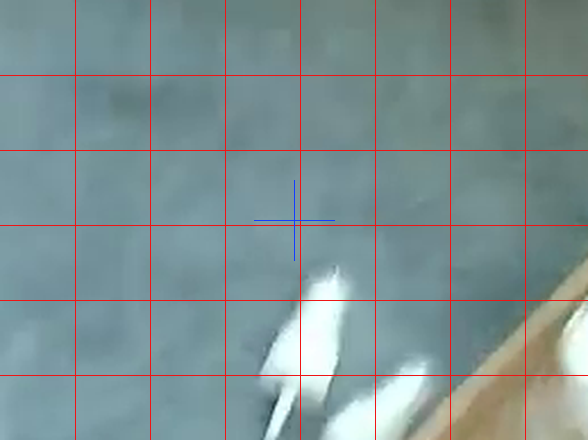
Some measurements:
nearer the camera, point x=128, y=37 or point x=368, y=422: point x=368, y=422
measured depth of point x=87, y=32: 42cm
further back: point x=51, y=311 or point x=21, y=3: point x=21, y=3
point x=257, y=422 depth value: 34cm
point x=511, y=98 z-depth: 39cm
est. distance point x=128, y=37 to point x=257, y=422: 17cm
